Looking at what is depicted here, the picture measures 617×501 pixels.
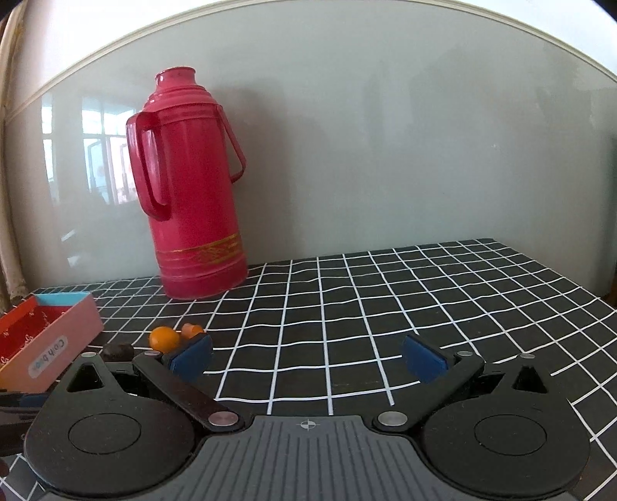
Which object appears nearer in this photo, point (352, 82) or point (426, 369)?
point (426, 369)

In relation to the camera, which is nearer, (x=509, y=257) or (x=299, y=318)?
(x=299, y=318)

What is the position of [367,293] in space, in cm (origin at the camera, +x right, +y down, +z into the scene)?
(7.9, 3.5, 36.8)

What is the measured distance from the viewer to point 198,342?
0.11m

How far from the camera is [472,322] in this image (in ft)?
0.88

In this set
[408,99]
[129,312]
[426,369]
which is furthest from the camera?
[408,99]

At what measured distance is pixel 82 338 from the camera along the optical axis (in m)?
0.28

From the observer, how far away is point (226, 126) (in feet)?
1.28

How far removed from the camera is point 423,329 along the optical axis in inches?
10.82

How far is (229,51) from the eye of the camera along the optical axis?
0.42 meters

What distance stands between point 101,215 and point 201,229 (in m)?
0.33

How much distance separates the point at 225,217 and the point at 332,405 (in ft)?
1.02

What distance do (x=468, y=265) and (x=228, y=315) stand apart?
0.36 meters

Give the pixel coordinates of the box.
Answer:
(58, 347)

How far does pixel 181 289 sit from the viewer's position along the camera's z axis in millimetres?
403

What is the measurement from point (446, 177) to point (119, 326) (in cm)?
61.1

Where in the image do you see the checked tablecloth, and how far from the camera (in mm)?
(385,308), 326 mm

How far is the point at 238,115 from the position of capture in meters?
0.46

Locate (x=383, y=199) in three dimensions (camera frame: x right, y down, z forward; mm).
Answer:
(140, -121, 509)
